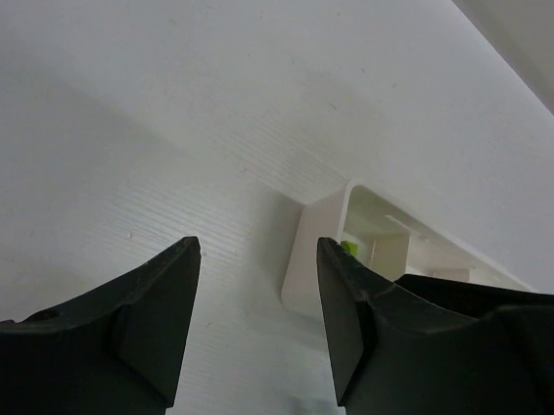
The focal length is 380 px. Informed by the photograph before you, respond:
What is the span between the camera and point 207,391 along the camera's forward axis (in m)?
0.238

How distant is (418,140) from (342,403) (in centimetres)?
35.0

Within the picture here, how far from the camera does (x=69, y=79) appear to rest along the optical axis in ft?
0.732

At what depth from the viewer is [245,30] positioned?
0.301 meters

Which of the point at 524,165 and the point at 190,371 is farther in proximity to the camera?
the point at 524,165

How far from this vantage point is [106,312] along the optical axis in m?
0.076

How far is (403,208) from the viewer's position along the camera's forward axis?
0.900 feet

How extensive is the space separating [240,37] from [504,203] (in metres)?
0.393

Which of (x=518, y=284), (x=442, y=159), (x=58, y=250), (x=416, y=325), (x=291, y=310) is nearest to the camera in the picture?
(x=416, y=325)

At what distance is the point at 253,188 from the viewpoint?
281 mm

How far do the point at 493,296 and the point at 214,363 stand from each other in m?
0.166

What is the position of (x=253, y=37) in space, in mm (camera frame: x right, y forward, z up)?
(-19, 304, 136)

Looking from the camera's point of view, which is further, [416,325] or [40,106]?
[40,106]

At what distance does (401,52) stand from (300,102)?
6.70 inches

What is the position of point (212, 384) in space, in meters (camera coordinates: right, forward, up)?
(-0.040, 0.241, -0.111)

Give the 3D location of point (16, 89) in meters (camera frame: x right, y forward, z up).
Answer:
(-0.143, 0.207, 0.065)

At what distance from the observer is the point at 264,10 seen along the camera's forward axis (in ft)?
1.035

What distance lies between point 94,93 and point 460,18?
486 millimetres

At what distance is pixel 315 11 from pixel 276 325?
10.95 inches

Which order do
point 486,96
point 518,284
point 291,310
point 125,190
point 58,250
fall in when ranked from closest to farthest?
point 58,250
point 125,190
point 291,310
point 518,284
point 486,96

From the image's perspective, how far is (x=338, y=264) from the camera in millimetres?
113

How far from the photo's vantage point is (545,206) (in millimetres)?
553

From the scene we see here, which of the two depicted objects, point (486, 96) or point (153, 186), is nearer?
point (153, 186)
